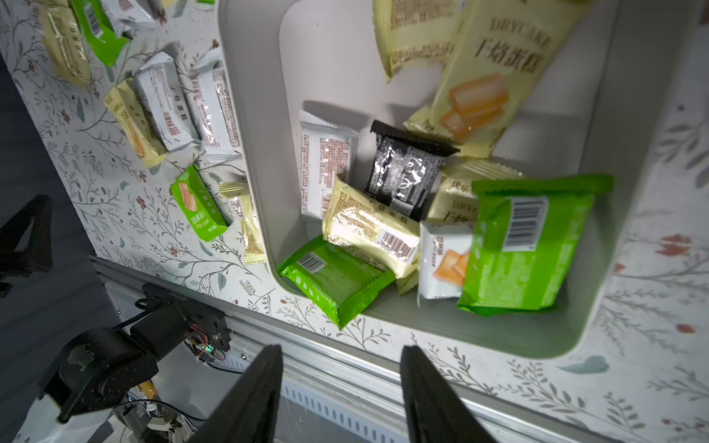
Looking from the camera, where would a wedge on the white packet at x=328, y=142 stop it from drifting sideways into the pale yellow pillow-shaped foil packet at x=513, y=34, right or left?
right
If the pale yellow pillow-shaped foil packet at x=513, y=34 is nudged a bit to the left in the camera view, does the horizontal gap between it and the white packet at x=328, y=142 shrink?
yes
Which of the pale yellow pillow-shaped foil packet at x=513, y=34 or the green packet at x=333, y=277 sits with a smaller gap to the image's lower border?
the green packet
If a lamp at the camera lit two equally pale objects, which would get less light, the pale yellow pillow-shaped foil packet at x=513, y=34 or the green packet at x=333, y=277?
the green packet
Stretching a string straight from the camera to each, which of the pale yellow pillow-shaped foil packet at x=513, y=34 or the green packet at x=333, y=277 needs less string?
the pale yellow pillow-shaped foil packet
